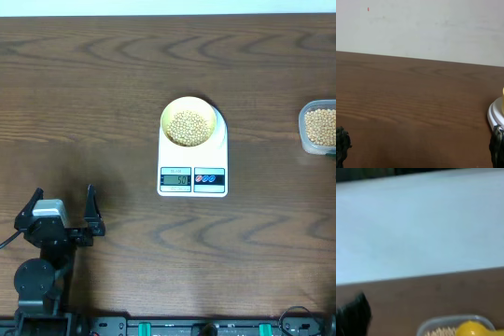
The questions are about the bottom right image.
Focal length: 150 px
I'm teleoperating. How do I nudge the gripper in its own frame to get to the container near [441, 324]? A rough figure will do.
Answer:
Right by 0 centimeters, down by 21 centimeters and forward by 16 centimeters
